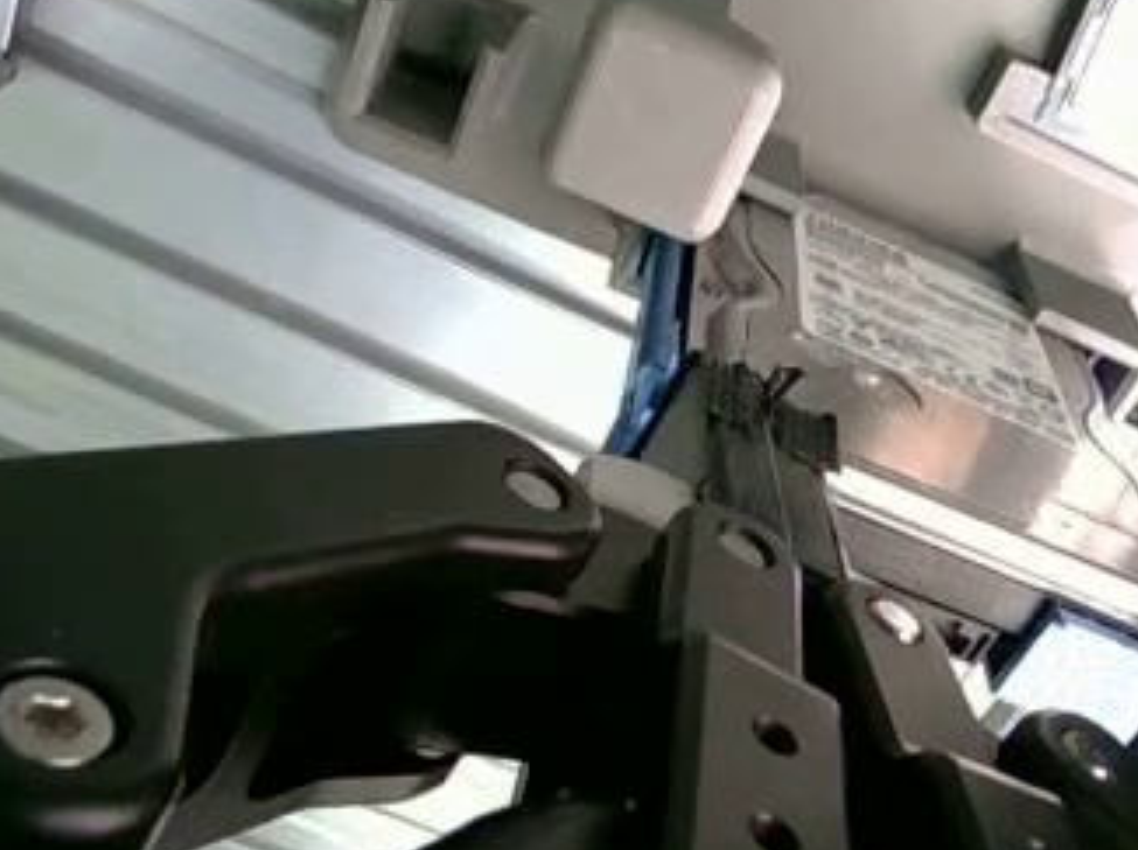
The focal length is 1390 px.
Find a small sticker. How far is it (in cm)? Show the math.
Pixel: (884, 302)
Endpoints: (799, 266), (1053, 377)
Size in the image = sqrt((1053 - 799)**2 + (377 - 266)**2) = 277 px
Actual size ~ 6.0 cm
Depth = focal length * actual size / size in the image = 1390 * 6.0 / 277 = 30.1 cm
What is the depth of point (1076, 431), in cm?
27.3
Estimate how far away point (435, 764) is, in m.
0.107
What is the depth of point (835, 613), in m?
0.129
